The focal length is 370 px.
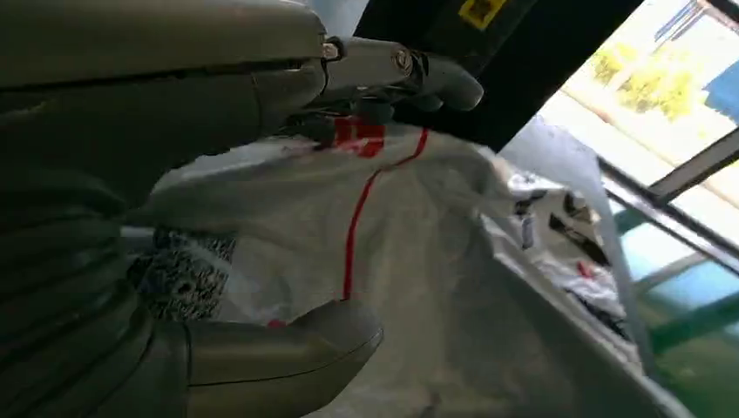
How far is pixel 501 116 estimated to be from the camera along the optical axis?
237 mm

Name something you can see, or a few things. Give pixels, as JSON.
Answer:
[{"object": "parcel", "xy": [418, 261]}]
